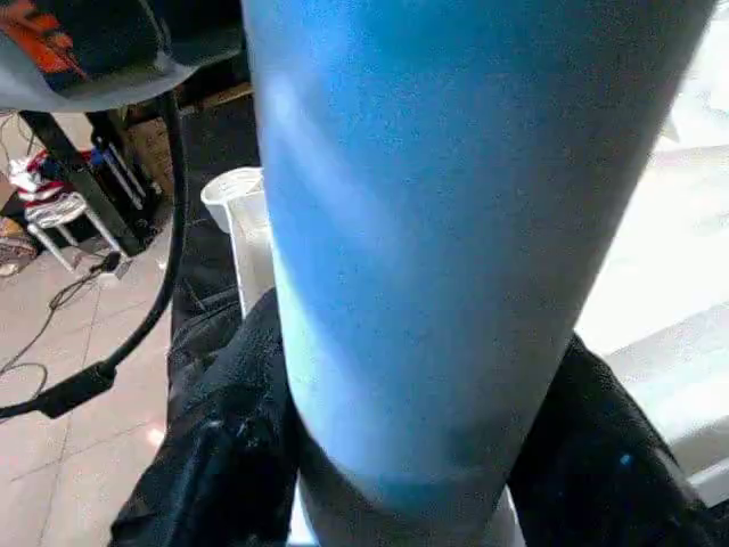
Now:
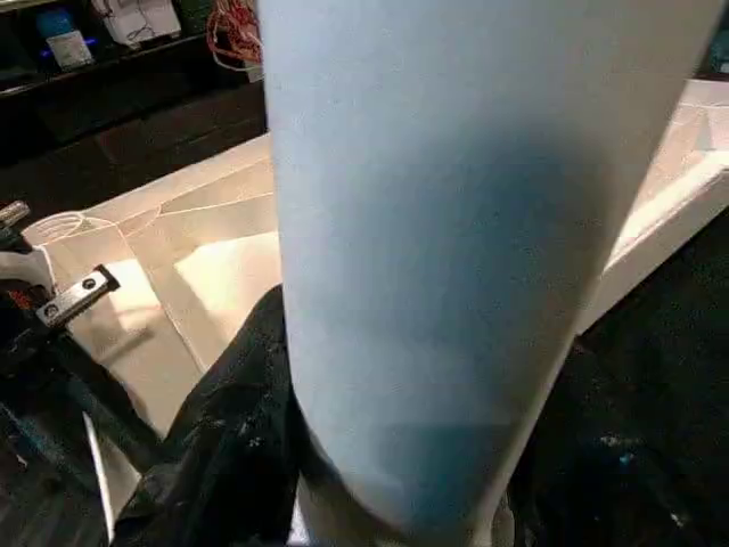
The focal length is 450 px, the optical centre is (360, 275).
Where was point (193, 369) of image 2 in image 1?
hidden
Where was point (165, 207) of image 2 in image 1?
hidden
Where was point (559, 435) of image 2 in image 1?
on the gripper
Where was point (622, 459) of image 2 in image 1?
on the gripper
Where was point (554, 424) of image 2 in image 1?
on the gripper
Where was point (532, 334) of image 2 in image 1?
on the gripper
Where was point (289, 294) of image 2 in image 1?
on the gripper
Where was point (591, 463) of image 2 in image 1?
on the gripper
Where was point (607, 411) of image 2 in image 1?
on the gripper
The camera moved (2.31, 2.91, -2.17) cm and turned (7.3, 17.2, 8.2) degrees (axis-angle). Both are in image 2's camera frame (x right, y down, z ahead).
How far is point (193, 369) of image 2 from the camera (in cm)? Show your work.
In image 1: hidden, so can't triangulate
Depth ≈ 25.5 cm
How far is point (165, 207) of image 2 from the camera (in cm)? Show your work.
In image 1: hidden, so can't triangulate
Depth ≈ 36.7 cm
